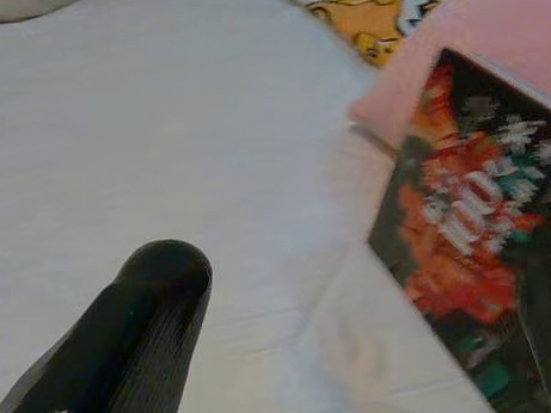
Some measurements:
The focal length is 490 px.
Question: From this vantage point, how far off is pixel (122, 128)? No need to be exact.
Answer: approximately 540 millimeters

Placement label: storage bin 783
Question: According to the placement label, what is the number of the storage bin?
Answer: Bin 783

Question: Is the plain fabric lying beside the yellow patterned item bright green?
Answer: No, it is pink.

Question: Which object lies further away from the lens, the book located at (496, 264) or pixel (127, 0)?
Answer: pixel (127, 0)

Question: Judging from the image, how far is pixel (427, 146) from the book located at (496, 264)? No need to be exact.
Answer: approximately 88 millimeters

Question: Depth to pixel (512, 99), please. No need to be exact.
Answer: approximately 243 millimeters

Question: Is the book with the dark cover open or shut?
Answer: It is shut.

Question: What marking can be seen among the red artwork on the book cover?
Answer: The number 100 appears in large, pale characters.

